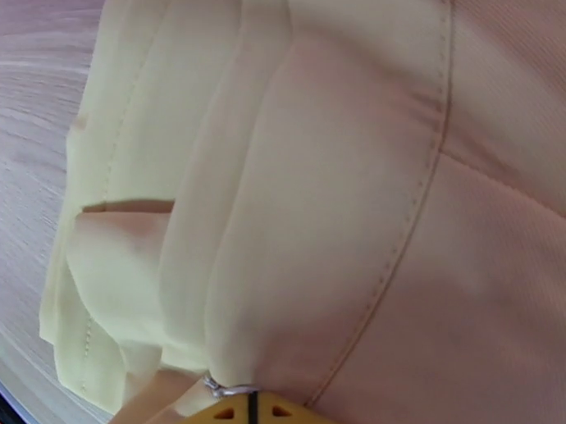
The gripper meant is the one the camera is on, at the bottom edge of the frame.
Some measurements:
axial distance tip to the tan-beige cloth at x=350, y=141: 15 mm.
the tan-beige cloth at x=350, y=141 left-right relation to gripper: Right.
